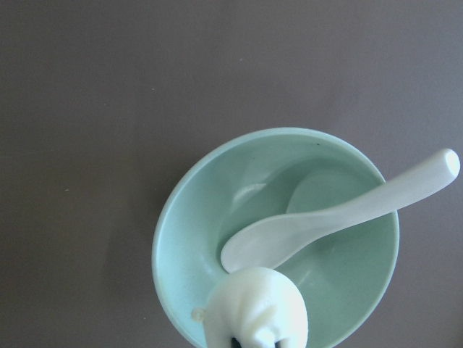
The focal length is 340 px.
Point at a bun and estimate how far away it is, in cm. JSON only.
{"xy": [257, 312], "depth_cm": 12.4}
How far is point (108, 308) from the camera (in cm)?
22.0
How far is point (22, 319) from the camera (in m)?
0.212
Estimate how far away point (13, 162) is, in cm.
19.5
